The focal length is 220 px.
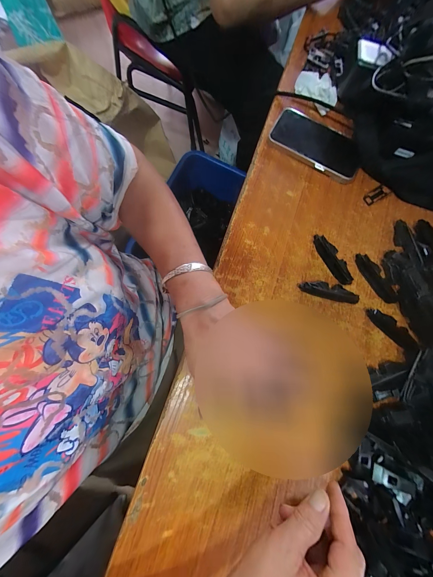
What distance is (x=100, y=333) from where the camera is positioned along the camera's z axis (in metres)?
0.228

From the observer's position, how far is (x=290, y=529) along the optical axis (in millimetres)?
186

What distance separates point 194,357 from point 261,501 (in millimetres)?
190

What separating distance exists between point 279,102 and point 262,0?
0.649ft

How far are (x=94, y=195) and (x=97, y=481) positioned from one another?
0.989m

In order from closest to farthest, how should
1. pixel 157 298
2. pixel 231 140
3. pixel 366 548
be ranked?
pixel 366 548 < pixel 157 298 < pixel 231 140

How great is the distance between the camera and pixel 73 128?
0.185m

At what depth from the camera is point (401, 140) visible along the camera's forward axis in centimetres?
33.0

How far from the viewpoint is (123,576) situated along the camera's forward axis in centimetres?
22.8

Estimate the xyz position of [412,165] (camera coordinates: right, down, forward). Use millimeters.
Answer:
(305, -192, 336)

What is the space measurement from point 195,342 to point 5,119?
0.224 meters

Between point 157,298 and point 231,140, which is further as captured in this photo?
point 231,140

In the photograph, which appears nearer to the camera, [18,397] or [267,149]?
[18,397]

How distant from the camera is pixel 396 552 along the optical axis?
9.04 inches

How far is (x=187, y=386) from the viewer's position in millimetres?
270

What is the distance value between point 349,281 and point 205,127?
3.266 ft

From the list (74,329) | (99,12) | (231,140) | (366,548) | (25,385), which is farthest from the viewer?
(99,12)

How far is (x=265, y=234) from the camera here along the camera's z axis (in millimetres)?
318

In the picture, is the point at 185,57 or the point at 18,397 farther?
the point at 185,57

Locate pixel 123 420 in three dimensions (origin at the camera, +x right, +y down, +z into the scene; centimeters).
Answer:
(-13.4, 18.9, 31.0)

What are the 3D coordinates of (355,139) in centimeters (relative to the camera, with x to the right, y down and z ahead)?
(21.9, -23.4, 33.9)

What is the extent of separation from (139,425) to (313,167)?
0.534 m

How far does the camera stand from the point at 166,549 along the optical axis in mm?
236
